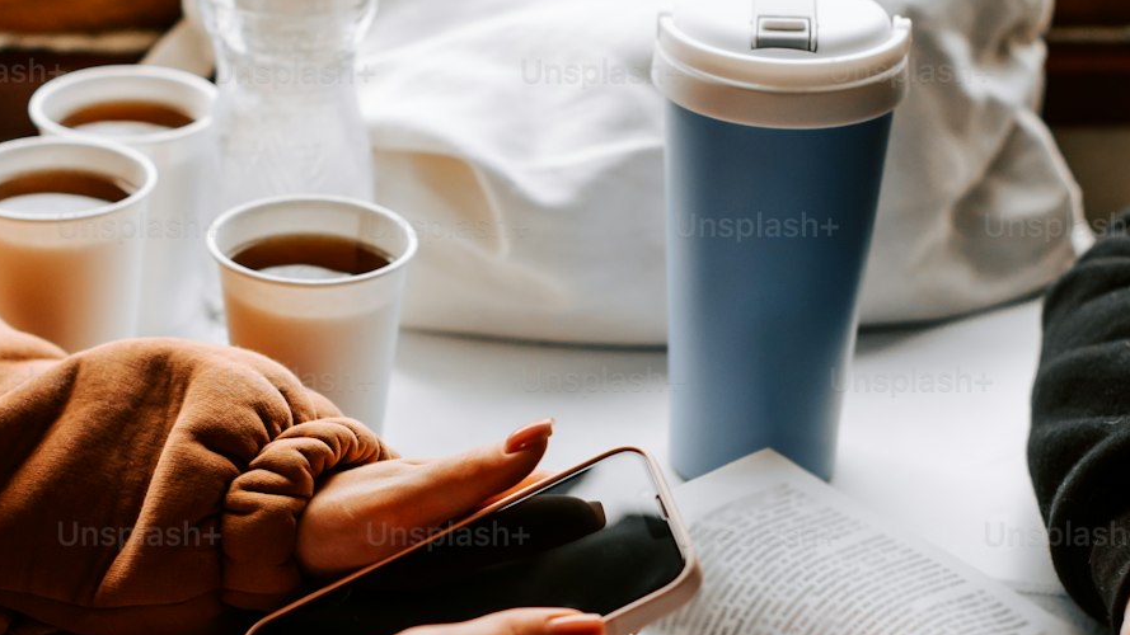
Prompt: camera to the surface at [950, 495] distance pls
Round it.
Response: 96 centimeters

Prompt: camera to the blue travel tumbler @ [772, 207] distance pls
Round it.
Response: 90 centimeters

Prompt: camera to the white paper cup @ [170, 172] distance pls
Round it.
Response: 101 centimeters

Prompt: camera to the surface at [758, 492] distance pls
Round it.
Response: 91 centimeters

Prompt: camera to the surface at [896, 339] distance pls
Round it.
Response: 109 centimeters

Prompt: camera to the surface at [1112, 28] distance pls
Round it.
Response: 127 centimeters

